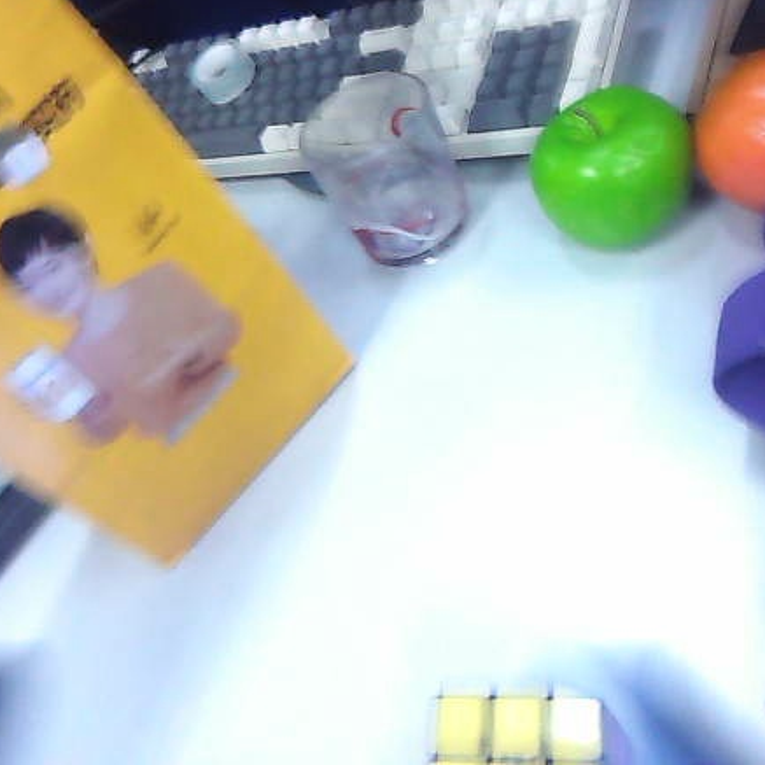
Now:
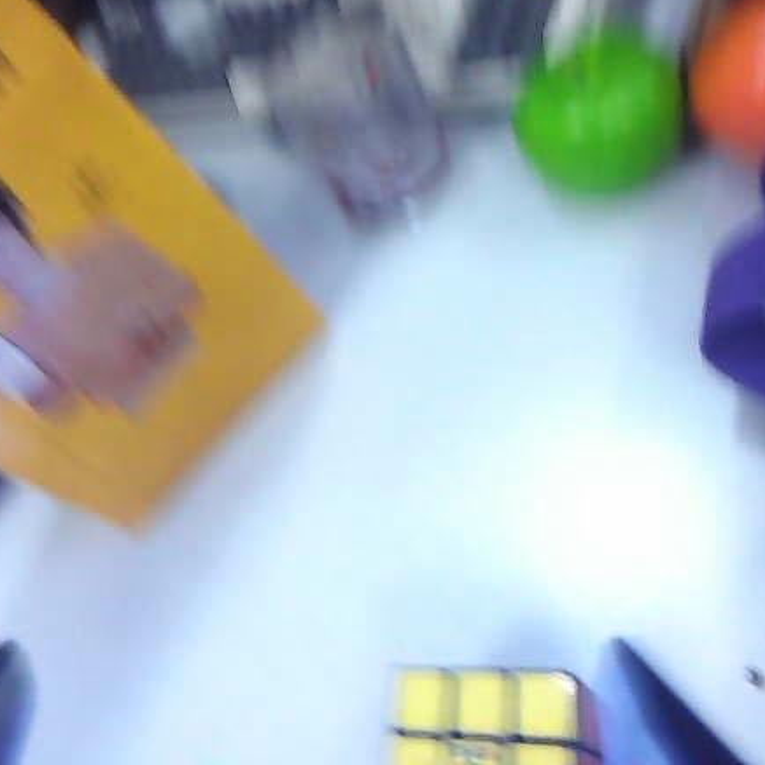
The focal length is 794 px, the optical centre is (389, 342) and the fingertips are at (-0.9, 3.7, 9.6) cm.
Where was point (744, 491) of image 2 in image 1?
[757, 521]
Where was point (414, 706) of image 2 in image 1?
[449, 733]
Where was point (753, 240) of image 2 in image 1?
[761, 280]
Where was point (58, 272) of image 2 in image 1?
[112, 300]
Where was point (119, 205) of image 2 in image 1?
[172, 240]
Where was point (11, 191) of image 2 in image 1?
[76, 224]
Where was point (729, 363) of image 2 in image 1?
[740, 398]
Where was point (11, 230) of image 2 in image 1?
[72, 259]
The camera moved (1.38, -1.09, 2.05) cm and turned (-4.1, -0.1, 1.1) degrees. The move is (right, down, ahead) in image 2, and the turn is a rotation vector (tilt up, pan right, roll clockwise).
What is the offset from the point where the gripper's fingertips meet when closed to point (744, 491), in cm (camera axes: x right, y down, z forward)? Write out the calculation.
In image 1: (757, 521)
Lens distortion: small
With the camera's turn undone = (757, 521) rotated by (4.1, 0.1, -1.1) degrees = (757, 455)
Shift in y = 455 - 491 = -36 px
Pixels from centre = 455 - 342 = 113 px
Depth = (focal length × move down - pixels from centre × move ahead) / shift = (794 × (-1.09) - 113 × 2.05) / (-36) = (-865.46 - 231.65) / (-36) = -1097.11 / (-36) = 30.5 cm
Right of the camera = (x - centre x) × depth / focal length = (744 - 389) × 30.5 / 794 = 13.6 cm
Down from the camera = (y - centre y) × depth / focal length = (491 - 342) × 30.5 / 794 = 5.7 cm
From the fingertips = (right, down, depth) - fingertips = (13.6, 5.7, 30.5) - (-0.9, 3.7, 9.6) = (14.5, 2.0, 20.9) cm
Is that point where the fingertips would close? no
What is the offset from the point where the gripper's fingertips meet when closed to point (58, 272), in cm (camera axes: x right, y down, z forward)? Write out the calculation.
In image 1: (112, 300)
Lens distortion: small
With the camera's turn undone = (112, 300) rotated by (4.1, 0.1, -1.1) degrees = (111, 248)
Shift in x = 111 - 58 = 53 px
Pixels from centre = 111 - 389 = -278 px
Depth = (focal length × move right - pixels from centre × move ahead) / shift = (794 × 1.38 - (-278) × 2.05) / 53 = (1095.72 - (-569.9)) / 53 = 1665.62 / 53 = 31.4 cm
Right of the camera = (x - centre x) × depth / focal length = (58 - 389) × 31.4 / 794 = -13.1 cm
Down from the camera = (y - centre y) × depth / focal length = (272 - 342) × 31.4 / 794 = -2.8 cm
From the fingertips = (right, down, depth) - fingertips = (-13.1, -2.8, 31.4) - (-0.9, 3.7, 9.6) = (-12.2, -6.5, 21.8) cm
Is that point where the fingertips would close? no
